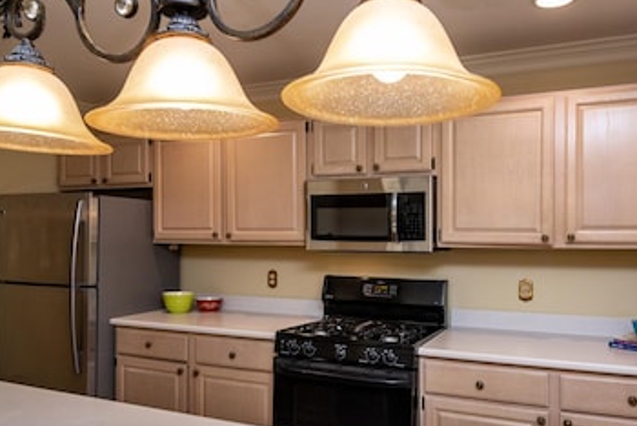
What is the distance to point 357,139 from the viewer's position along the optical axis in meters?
2.92

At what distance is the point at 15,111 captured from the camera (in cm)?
120

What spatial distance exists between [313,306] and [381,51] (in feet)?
8.75

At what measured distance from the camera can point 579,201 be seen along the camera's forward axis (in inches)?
92.4

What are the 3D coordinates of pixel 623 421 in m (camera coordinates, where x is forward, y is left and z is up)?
(1.92, -1.19, -0.81)

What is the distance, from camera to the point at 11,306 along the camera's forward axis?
338 centimetres

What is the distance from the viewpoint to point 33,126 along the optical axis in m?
1.20

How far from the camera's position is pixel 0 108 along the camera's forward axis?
119 cm

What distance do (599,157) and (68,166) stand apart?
3410 mm

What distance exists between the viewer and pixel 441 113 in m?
1.08

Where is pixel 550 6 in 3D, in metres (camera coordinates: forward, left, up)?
(2.20, -0.97, 0.85)

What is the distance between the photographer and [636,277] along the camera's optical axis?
248 centimetres

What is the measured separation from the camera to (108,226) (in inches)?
128

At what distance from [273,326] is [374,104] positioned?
2.11 meters

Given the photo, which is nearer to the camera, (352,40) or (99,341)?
(352,40)

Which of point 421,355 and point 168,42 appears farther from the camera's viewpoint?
point 421,355

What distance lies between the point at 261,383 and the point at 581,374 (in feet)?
5.08

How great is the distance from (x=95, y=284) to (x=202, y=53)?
7.97 ft

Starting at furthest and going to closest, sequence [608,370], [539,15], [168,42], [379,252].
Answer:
[379,252]
[539,15]
[608,370]
[168,42]

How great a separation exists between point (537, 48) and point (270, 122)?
204 centimetres

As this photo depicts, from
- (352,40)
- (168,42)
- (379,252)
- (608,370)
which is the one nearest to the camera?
(352,40)

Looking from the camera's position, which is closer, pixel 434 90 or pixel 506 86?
pixel 434 90

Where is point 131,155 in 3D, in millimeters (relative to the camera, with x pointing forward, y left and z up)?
(3664, 1190, 359)
